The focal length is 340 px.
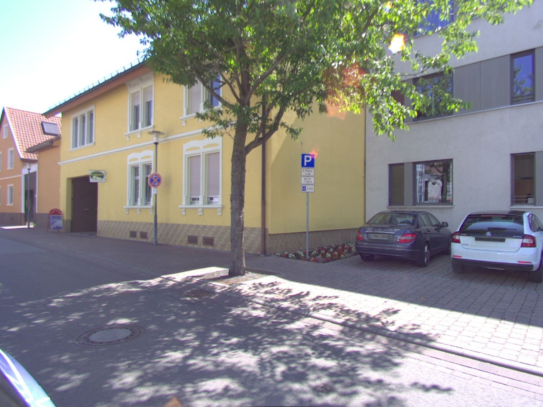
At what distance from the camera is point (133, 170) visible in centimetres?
1615

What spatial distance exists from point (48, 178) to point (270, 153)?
64.5 feet

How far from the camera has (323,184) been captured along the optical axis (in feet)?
40.2

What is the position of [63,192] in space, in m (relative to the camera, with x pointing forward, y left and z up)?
(21.27, 12.73, 0.67)

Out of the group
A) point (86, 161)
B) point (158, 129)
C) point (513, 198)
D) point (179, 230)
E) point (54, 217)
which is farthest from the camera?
point (54, 217)

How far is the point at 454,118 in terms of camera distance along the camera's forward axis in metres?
12.1

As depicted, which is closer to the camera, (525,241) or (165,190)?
(525,241)

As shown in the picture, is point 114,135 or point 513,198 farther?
point 114,135

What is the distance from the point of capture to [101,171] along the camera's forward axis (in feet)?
57.5

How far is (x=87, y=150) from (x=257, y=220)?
13.4m

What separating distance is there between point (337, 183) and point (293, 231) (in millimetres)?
3090

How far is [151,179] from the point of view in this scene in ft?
44.6

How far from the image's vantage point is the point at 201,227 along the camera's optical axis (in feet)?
40.5

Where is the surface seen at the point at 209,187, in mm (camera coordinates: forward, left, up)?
(12384, 2228, 555)

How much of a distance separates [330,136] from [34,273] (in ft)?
32.0

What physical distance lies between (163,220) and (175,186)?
1.59 metres

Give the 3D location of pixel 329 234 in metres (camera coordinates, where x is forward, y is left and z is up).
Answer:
(12.57, -2.16, -1.14)

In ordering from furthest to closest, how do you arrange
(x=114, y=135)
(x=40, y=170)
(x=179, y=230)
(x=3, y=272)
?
1. (x=40, y=170)
2. (x=114, y=135)
3. (x=179, y=230)
4. (x=3, y=272)

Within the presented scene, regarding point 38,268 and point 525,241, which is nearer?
point 525,241

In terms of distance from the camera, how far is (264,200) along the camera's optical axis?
1025 cm

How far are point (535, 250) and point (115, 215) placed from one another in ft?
54.1

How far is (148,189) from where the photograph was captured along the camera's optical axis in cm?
1553

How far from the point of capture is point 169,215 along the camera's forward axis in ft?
45.1
